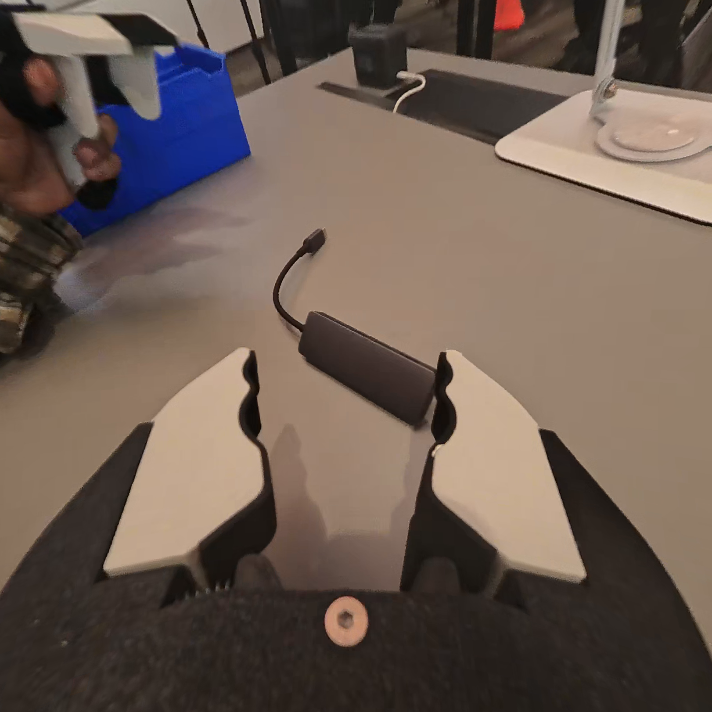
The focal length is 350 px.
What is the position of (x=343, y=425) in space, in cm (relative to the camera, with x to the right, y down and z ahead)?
(-0.8, 4.4, 21.7)

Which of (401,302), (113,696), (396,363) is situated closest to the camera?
(113,696)

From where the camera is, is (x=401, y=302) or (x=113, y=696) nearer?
(x=113, y=696)

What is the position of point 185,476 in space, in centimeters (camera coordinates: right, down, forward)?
(-3.6, 2.6, 7.2)

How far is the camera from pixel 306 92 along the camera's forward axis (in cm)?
61.4

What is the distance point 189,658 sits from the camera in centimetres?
4.2

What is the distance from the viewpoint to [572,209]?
0.30 metres

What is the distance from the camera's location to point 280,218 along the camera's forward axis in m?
0.38

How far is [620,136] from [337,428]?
14.20 inches

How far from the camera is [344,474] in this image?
19.7 cm

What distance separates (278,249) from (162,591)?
32.9cm

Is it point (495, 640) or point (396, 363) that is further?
point (396, 363)

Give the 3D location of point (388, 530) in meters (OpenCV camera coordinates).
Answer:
(0.016, 0.089, 0.174)

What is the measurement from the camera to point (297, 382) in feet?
0.80

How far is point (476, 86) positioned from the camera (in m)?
0.49

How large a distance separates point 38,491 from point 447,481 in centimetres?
28.4

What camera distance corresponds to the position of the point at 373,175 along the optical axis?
40.0 cm

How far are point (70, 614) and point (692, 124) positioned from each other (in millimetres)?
494

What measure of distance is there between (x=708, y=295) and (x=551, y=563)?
259 mm

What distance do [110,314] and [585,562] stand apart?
0.40 meters

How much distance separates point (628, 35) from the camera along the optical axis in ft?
6.66

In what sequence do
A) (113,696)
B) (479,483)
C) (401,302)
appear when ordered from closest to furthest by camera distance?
(113,696)
(479,483)
(401,302)

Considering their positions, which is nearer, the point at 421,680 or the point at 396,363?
the point at 421,680
